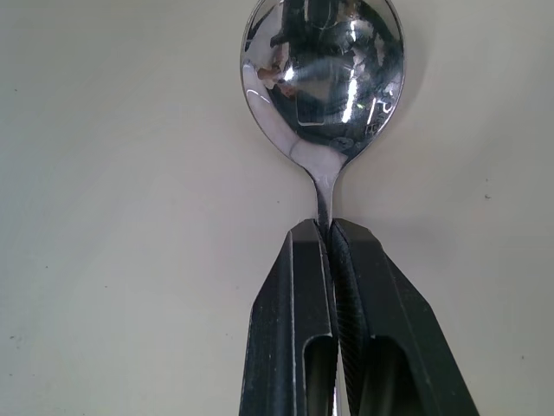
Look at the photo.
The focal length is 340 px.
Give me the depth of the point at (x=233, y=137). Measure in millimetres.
109
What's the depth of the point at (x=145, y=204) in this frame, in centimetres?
11
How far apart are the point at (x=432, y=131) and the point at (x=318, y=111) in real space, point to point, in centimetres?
4
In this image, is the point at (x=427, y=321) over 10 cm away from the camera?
nope
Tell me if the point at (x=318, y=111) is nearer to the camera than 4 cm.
nope
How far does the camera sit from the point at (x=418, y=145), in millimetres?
103
